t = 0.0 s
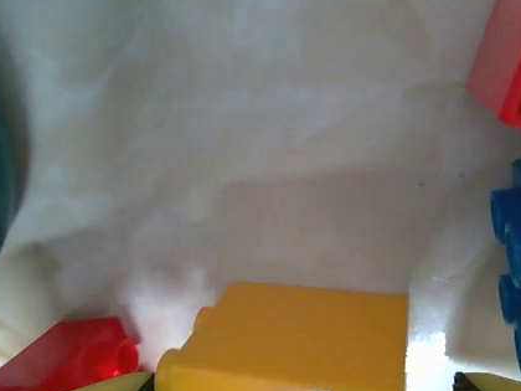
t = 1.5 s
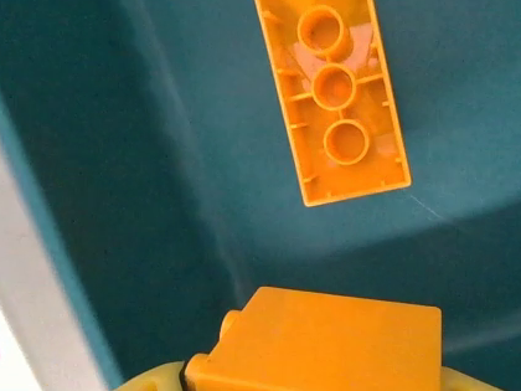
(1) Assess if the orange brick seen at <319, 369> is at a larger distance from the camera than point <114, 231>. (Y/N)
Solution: N
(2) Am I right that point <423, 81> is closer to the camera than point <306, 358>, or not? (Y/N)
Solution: N
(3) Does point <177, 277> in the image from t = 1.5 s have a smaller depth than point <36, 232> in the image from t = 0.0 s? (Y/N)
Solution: N
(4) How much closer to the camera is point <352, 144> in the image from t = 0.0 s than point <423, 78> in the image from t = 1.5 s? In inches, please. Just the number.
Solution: 2.3
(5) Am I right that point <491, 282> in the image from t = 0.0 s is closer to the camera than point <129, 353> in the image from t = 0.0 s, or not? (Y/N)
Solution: Y
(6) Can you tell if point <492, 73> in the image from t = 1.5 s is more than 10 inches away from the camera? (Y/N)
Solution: N
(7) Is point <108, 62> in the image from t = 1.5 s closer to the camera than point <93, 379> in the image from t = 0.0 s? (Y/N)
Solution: N
